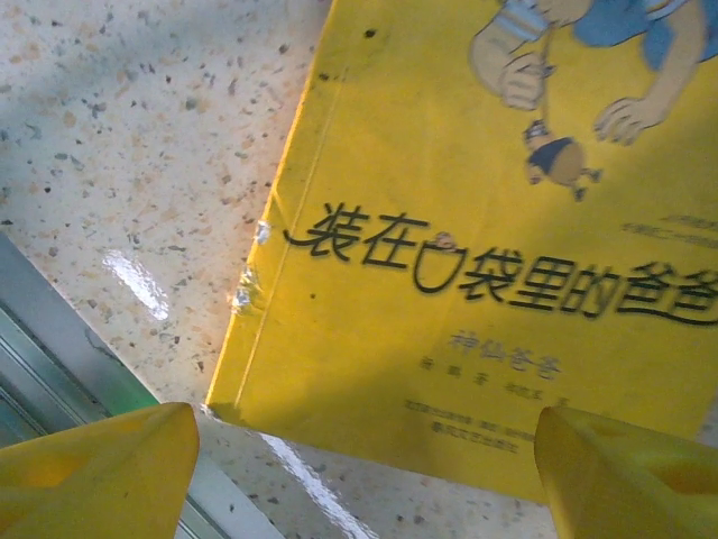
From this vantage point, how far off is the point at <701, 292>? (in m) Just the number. 0.126
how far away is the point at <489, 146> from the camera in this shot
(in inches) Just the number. 4.5
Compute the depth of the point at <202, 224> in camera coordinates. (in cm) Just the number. 11.9
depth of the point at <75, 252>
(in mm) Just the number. 117
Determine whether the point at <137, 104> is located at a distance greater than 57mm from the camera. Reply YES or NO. YES.
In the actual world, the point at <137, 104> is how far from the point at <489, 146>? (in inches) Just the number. 3.7
